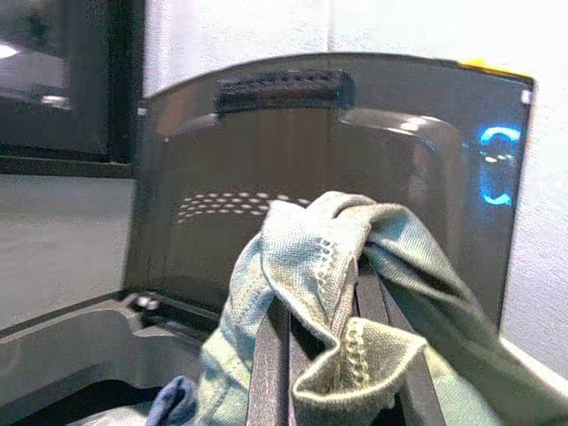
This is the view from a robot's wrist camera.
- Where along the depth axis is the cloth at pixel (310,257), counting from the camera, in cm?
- The depth is 7.8 cm.
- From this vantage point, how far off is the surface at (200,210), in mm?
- 423 mm.
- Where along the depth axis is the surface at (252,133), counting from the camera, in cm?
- Close to 39.2 cm.
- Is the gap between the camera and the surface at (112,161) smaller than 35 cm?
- no
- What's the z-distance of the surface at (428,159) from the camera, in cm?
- 29.1 cm, roughly.
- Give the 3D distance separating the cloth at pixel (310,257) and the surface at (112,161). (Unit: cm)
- 63.6 cm or so.
